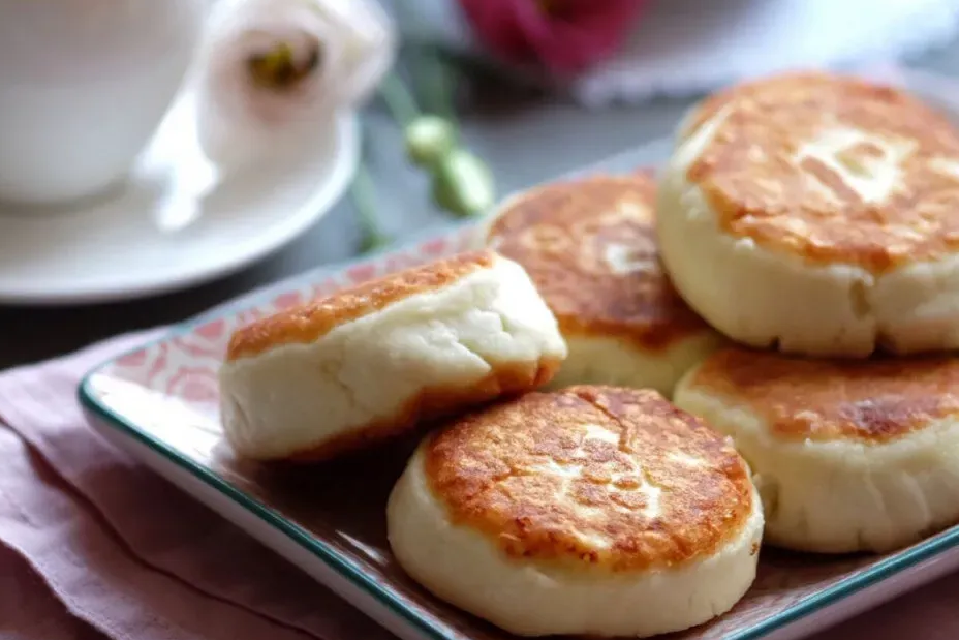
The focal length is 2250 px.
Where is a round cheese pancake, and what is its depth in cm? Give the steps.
Location: (579, 516)
Edges: (389, 505), (761, 523)
Size in the image = sqrt((761 - 389)^2 + (523 - 505)^2) = 372 px
True size: about 6.3 cm
Depth = focal length * true size / size in the image = 2250 * 6.3 / 372 = 38.1 cm
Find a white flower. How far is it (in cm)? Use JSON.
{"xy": [284, 53], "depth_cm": 54.6}
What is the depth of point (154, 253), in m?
0.50
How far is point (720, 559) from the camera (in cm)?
37.6
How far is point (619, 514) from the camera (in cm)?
37.5
